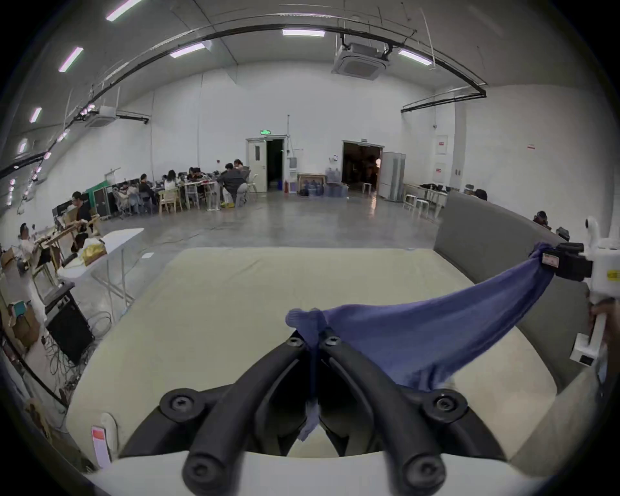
### What is the distance between the camera and the spot at pixel 210,118?
(a) 1578 cm
(b) 500 cm
(c) 281 cm
(d) 888 cm
b

### Range to the spot at pixel 404,117?
(a) 550 cm
(b) 1101 cm
(c) 2203 cm
a

### the depth at the spot at pixel 185,180?
(a) 200 cm
(b) 426 cm
b

### Is the spot at pixel 307,276 more remote from the camera than the spot at pixel 231,233?
(a) Yes
(b) No
b

### Measure the straight-line distance from the spot at pixel 263,172 to the spot at pixel 185,180.
(a) 288 cm
(b) 624 cm
a

